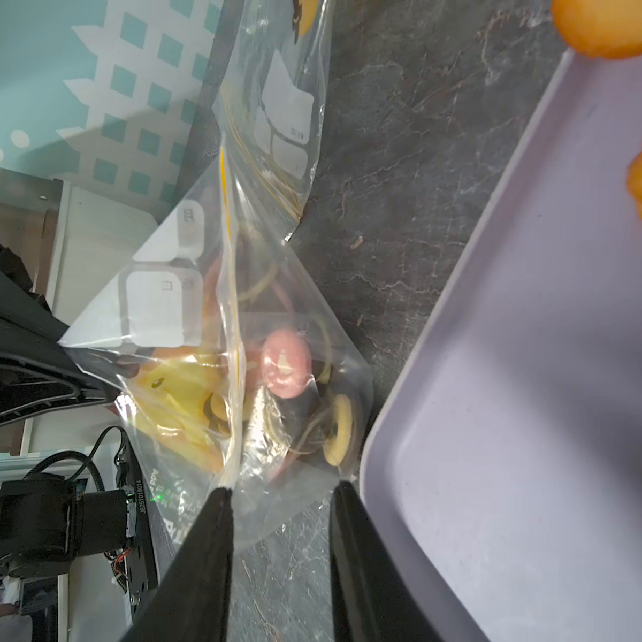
Prompt: I need the tray located at 572,487 at the ziploc bag located at 212,330. Do I move it left or right in the picture?
Response: left

Prompt: For the gripper to avoid the ziploc bag located at 212,330, is the correct image-space direction down or up?
Response: down

Prompt: Taking the ziploc bag located at 212,330 as the starting point, is the tray located at 572,487 up or down in the frame?
Response: down

